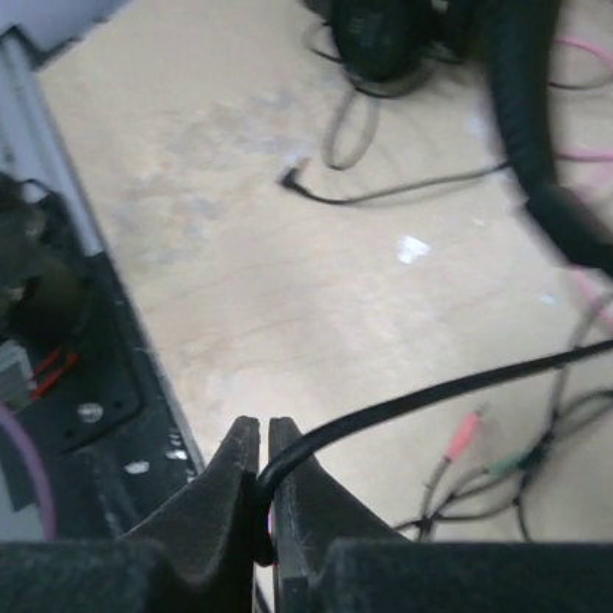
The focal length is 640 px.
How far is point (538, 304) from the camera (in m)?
0.364
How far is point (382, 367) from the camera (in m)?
0.384
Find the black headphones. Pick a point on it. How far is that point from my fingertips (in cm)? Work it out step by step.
Where the fingertips would meet: at (264, 429), depth ≈ 15.0 cm
Black headphones: at (391, 33), depth ≈ 39.3 cm
Forward = object depth - fingertip depth = 39.3 - 15.0 = 24.3 cm
Right of the fingertips ≈ 7.6 cm
Down from the fingertips ≈ -22.0 cm
Total distance = √(forward² + right² + down²) = √(24.3² + 7.6² + (-22.0)²) = 33.6 cm
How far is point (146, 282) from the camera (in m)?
0.458
